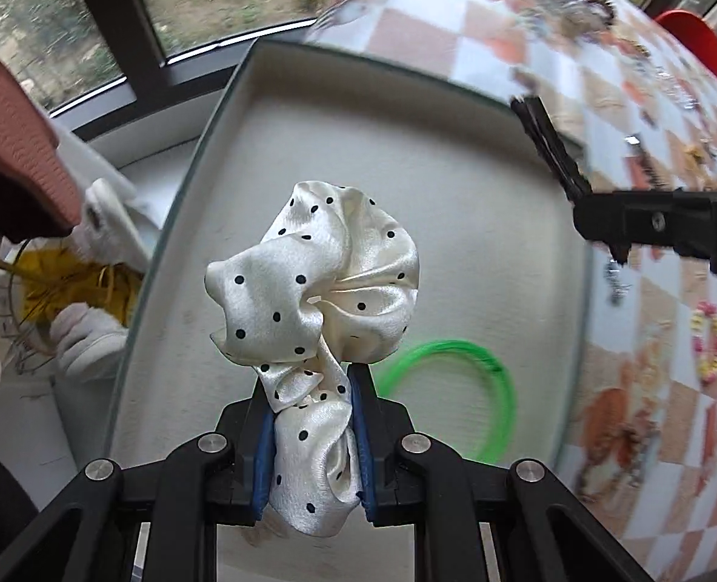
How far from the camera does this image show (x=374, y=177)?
200 mm

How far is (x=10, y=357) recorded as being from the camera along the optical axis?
33.2cm

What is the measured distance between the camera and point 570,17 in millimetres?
260

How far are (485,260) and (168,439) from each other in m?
0.195

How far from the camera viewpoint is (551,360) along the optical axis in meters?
0.205

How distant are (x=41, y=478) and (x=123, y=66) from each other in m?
0.790

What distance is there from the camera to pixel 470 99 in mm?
190

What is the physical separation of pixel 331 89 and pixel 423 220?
0.096 m

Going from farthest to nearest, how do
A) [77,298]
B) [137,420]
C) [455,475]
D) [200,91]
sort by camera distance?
[200,91]
[77,298]
[137,420]
[455,475]

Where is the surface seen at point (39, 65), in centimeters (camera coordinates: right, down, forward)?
(-135.6, -98.7, 94.4)

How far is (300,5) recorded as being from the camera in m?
0.938

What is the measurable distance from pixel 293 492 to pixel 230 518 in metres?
0.017

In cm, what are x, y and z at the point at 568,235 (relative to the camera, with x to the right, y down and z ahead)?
(14.1, -3.5, 21.9)

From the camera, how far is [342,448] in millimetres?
86

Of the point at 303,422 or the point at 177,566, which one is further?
the point at 303,422

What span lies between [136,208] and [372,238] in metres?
0.769

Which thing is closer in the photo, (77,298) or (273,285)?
(273,285)

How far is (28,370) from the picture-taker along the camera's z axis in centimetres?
57.1

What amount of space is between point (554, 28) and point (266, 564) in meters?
0.497

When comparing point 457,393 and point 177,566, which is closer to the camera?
point 177,566

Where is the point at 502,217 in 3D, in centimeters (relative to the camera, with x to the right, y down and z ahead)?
(8.7, -4.3, 21.0)

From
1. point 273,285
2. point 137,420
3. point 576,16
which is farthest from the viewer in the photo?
point 576,16

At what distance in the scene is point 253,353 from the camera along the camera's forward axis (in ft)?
0.305
